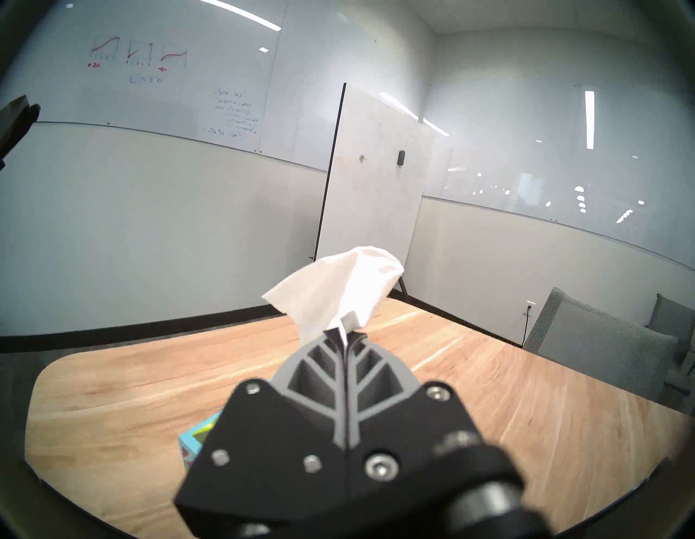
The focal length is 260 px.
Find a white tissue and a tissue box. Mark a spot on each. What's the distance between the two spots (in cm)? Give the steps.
White tissue: pixel (338, 291), depth ≈ 13.9 cm
Tissue box: pixel (191, 440), depth ≈ 15.9 cm
Difference across the image ≈ 14.9 cm
Depth difference = 15.9 − 13.9 = 2.0 cm
Total distance = √(difference across the image² + depth difference²) = √(14.9² + 2.0²) = 15.0 cm
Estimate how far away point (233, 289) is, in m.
1.88
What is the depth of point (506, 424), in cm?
39.4
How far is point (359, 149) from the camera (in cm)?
194.0
